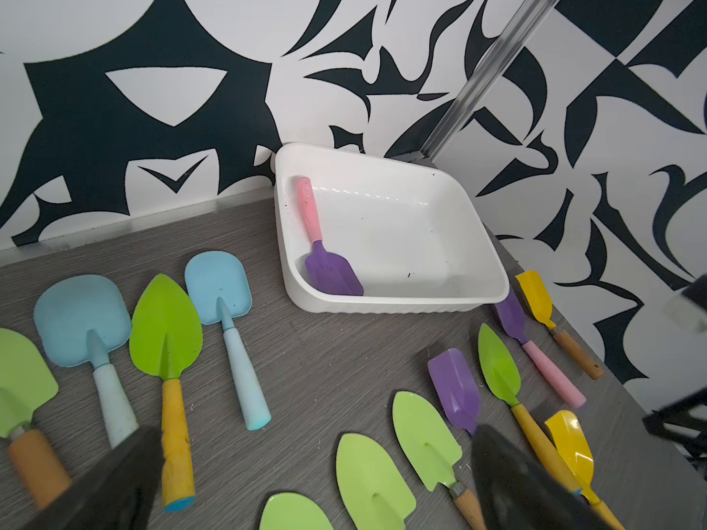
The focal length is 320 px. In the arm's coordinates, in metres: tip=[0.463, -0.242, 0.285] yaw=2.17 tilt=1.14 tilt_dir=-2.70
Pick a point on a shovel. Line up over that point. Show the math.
Shovel: pixel (330, 273)
Where the gripper would land: (218, 498)
Gap right in the image ≈ 0.107 m
Gap up in the image ≈ 0.238 m
Image right, in the arm's axes = (cos(yaw), sin(yaw)) = (cos(2.17), sin(2.17)) = (-0.564, 0.826)
Image up, in the arm's axes = (-sin(yaw), cos(yaw)) = (-0.826, -0.564)
Move = gap right · image right + gap up · image up = 0.107 · (-0.564, 0.826) + 0.238 · (-0.826, -0.564) = (-0.257, -0.046) m
New position = tip + move = (0.463, -0.242) + (-0.257, -0.046) = (0.206, -0.288) m
Distance to move = √((-0.257)² + (-0.046)²) = 0.261 m
Already lined up (within 0.02 m)? 0.261 ≥ 0.02, so no
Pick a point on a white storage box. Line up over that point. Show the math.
White storage box: pixel (386, 305)
Where the gripper would land: (218, 498)
Gap right in the image ≈ 0.165 m
Gap up in the image ≈ 0.184 m
Image right, in the arm's axes = (cos(yaw), sin(yaw)) = (cos(2.17), sin(2.17)) = (-0.564, 0.826)
Image up, in the arm's axes = (-sin(yaw), cos(yaw)) = (-0.826, -0.564)
Move = gap right · image right + gap up · image up = 0.165 · (-0.564, 0.826) + 0.184 · (-0.826, -0.564) = (-0.245, 0.033) m
New position = tip + move = (0.463, -0.242) + (-0.245, 0.033) = (0.218, -0.209) m
Distance to move = √((-0.245)² + 0.033²) = 0.247 m
Already lined up (within 0.02 m)? 0.247 ≥ 0.02, so no
